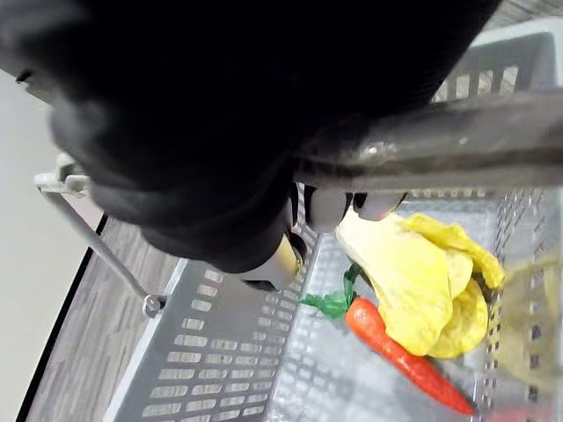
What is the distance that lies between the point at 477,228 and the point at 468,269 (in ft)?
0.284

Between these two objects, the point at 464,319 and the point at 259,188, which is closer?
the point at 259,188

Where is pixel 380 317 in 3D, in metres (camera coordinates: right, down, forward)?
(0.105, 0.096, 0.264)

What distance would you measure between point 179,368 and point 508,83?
34.0 centimetres

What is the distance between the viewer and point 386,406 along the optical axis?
26.4 centimetres

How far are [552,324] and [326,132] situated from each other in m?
0.145

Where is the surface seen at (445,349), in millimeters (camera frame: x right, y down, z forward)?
(150, 112, 233)

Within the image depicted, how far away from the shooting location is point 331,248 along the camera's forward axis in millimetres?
360

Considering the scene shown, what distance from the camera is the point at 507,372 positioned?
16.6cm

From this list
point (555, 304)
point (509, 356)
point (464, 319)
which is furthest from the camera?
point (464, 319)

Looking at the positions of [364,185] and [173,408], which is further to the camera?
[173,408]

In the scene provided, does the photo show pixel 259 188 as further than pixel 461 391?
No

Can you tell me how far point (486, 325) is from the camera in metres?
0.224

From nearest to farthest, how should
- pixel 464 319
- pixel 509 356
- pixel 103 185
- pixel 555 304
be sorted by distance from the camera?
1. pixel 103 185
2. pixel 555 304
3. pixel 509 356
4. pixel 464 319

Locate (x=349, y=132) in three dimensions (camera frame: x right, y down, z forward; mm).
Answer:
(18, -22, 65)

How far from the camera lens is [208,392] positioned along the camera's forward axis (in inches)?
9.85

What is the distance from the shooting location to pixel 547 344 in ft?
0.400

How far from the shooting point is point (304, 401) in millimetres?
304

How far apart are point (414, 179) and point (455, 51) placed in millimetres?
27

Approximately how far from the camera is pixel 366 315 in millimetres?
275

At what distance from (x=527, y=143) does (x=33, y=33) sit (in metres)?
0.084

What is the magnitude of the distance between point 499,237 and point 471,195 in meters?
0.072

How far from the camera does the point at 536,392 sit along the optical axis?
0.124 m
